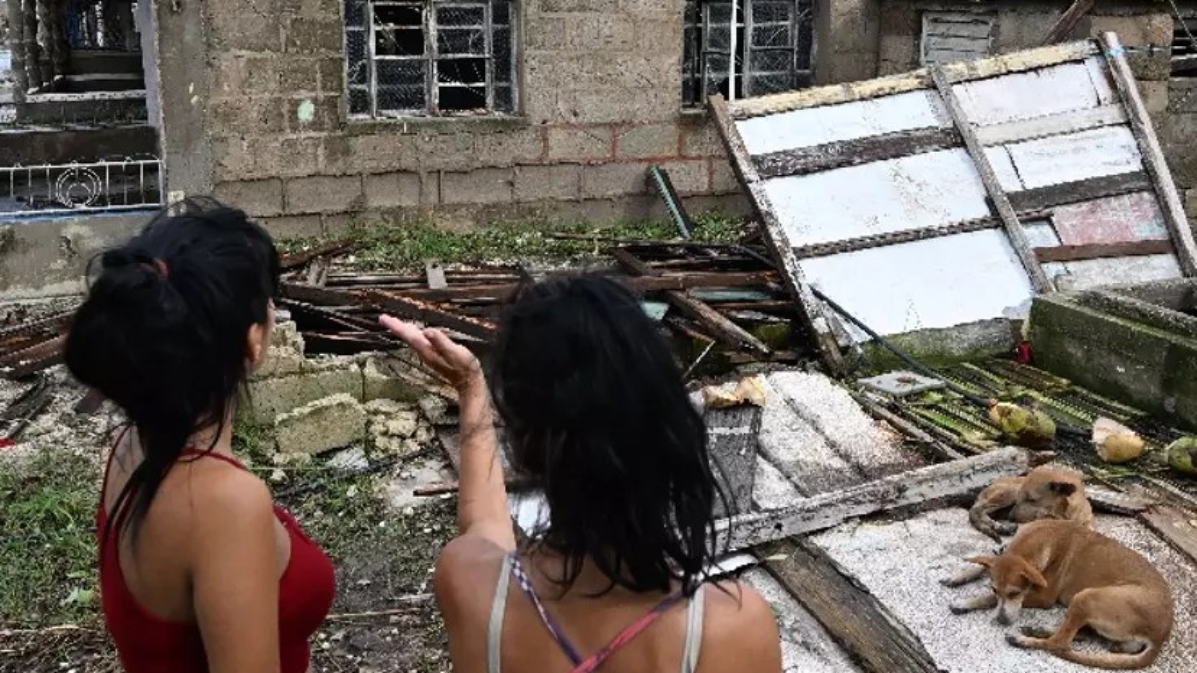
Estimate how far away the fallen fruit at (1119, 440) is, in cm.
540.6
